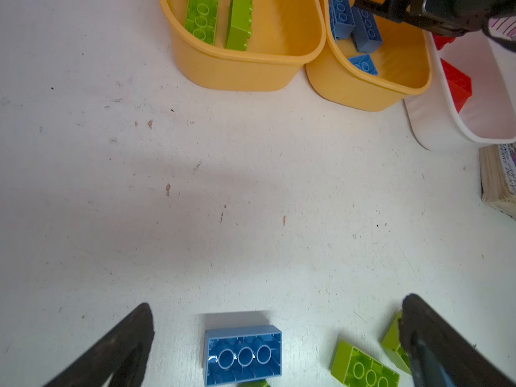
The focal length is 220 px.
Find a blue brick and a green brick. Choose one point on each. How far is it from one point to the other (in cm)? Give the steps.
Blue brick: at (242, 351), depth ≈ 18.3 cm
Green brick: at (358, 370), depth ≈ 21.4 cm
Gap in the image plane ≈ 11.7 cm
Depth gap = 21.4 - 18.3 = 3.1 cm
Straight-line distance = sqrt(gap in the image plane^2 + depth gap^2) = sqrt(11.7^2 + 3.1^2) = 12.1 cm
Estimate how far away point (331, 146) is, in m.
0.286
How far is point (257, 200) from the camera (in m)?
0.236
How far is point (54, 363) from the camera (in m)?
0.158
